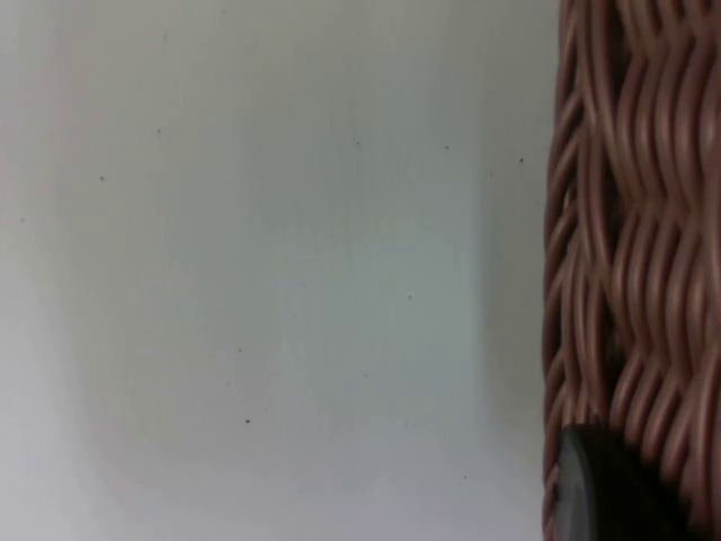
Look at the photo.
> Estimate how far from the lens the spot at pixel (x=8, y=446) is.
8.3 inches
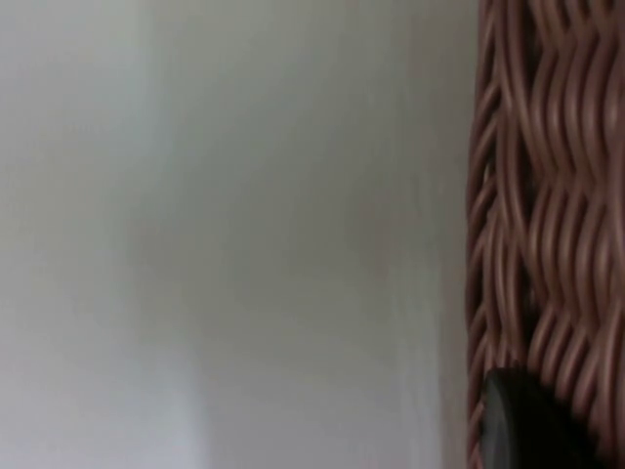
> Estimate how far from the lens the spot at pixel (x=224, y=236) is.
6.0 inches
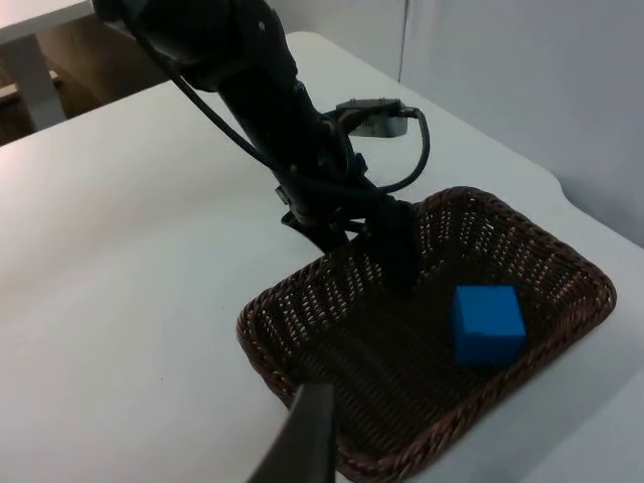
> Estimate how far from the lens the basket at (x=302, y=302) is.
21.4 inches
